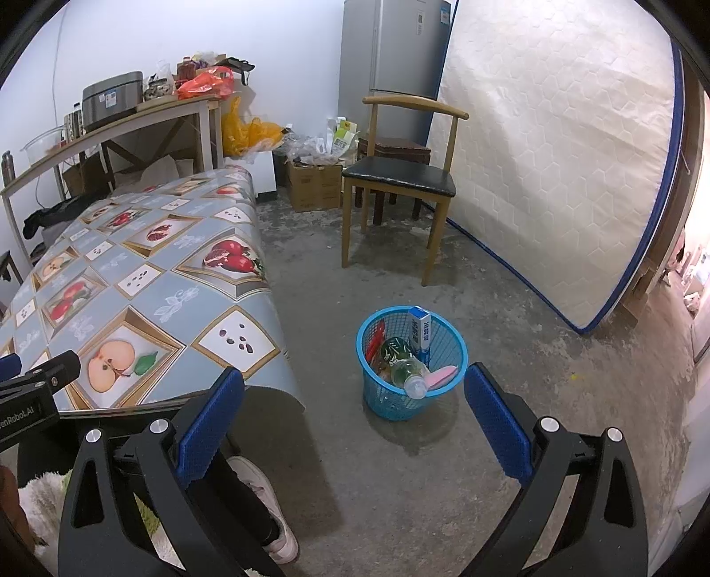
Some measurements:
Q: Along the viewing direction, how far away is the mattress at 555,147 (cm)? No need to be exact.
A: The mattress at 555,147 sits about 85 cm away.
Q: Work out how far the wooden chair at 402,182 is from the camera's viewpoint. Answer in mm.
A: Roughly 861 mm.
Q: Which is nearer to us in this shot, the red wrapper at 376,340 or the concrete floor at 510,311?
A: The red wrapper, I think.
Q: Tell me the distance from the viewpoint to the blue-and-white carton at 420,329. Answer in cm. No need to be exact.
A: Its depth is about 62 cm.
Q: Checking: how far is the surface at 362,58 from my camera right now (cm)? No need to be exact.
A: It's about 135 cm away.
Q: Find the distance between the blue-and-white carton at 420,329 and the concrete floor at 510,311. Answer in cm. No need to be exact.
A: The distance is about 66 cm.
